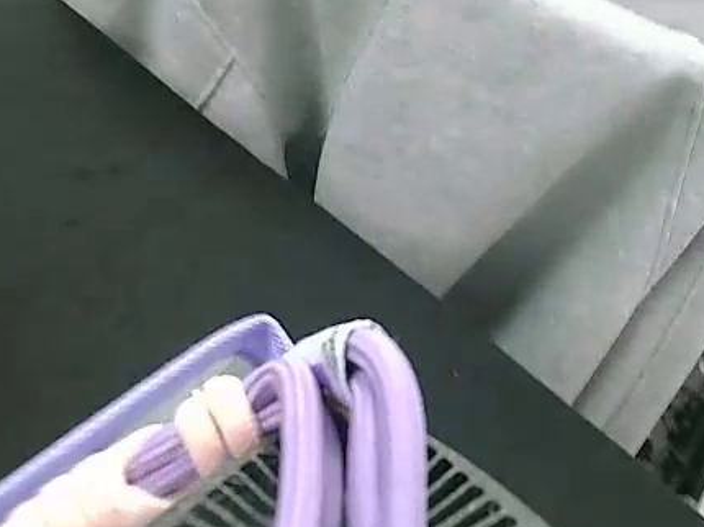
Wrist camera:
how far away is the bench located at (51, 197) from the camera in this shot 48.1 centimeters.
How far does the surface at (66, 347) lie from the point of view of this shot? 41.6 centimeters.
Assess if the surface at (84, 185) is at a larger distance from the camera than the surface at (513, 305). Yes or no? No.
